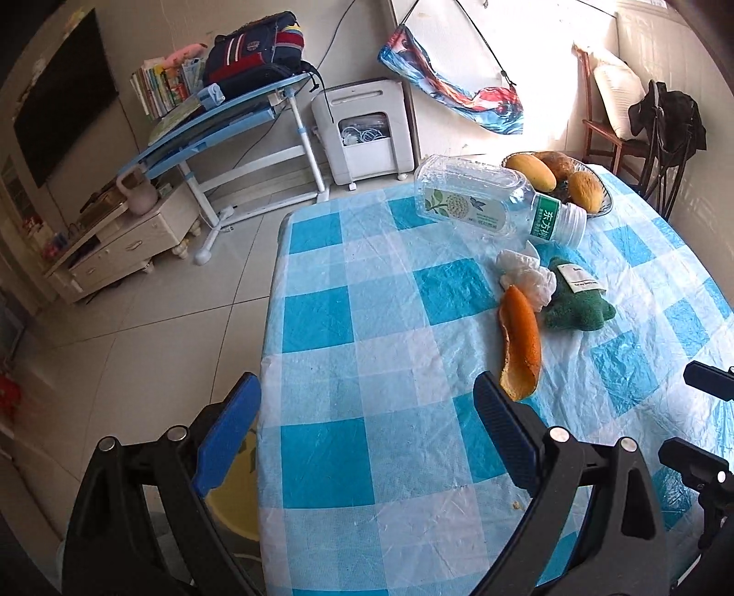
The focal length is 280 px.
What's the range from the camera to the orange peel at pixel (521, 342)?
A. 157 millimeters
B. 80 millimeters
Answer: A
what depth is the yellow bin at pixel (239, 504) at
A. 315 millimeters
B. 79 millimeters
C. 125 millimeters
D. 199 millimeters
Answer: A
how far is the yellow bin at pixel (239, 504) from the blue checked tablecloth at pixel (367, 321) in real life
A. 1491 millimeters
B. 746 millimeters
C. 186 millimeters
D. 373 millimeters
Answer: D
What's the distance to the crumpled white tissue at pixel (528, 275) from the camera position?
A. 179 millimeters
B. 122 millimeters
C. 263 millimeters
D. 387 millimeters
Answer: A
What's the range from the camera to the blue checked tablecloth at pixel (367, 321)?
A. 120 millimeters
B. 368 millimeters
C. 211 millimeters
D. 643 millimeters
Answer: C
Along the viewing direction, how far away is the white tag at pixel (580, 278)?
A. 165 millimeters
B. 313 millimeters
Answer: A
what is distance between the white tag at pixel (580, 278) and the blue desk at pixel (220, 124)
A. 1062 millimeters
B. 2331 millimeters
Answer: A
